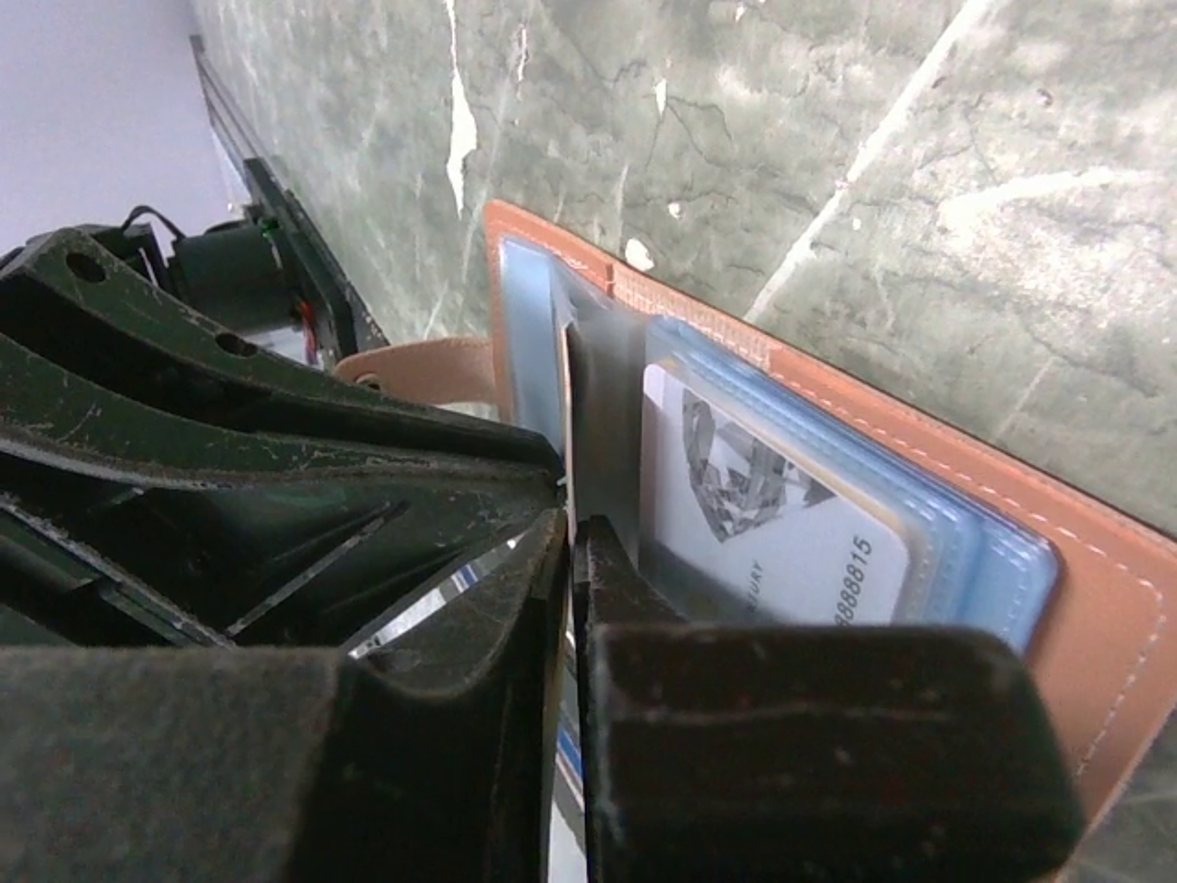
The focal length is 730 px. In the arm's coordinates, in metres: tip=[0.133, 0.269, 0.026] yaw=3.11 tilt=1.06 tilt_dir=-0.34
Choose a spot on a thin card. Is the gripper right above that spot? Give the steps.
Thin card: pixel (754, 534)
Spot straight below the gripper: (610, 508)
Error right in the picture ≈ 0.042 m
Error up in the picture ≈ 0.028 m, ignoring height (the point only appears below the landing spot because of the viewpoint)
Picture right, in the arm's axes = (cos(yaw), sin(yaw)) = (cos(3.11), sin(3.11)) = (-1.000, 0.032)
Picture up, in the arm's axes = (-sin(yaw), cos(yaw)) = (-0.032, -1.000)
Move = error right · picture right + error up · picture up = 0.042 · (-1.000, 0.032) + 0.028 · (-0.032, -1.000) = (-0.043, -0.027) m
New position = tip + move = (0.133, 0.269) + (-0.043, -0.027) = (0.090, 0.242) m
Distance to move = √((-0.043)² + (-0.027)²) = 0.051 m
Lined up (within 0.02 m)? 0.051 ≥ 0.02, so no
